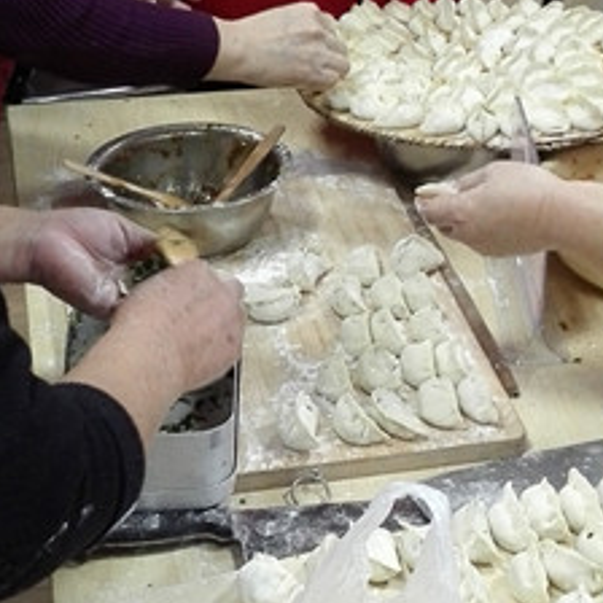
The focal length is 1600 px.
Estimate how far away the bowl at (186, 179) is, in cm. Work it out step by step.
Opposite edges: (81, 165), (283, 165)
Real size ≈ 17.1 cm
Size in pixels = 283 − 81 = 202 px
Distance = focal length × real size ÷ size in pixels = 1600 × 17.1 ÷ 202 = 135.4 cm
